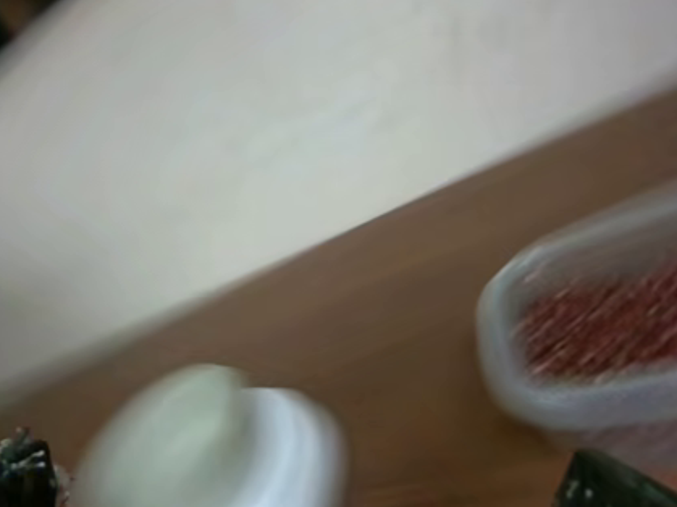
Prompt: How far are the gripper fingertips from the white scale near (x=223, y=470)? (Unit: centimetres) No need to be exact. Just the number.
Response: 22

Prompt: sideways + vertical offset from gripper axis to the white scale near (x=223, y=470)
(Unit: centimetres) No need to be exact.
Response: 5 to the left, 15 down

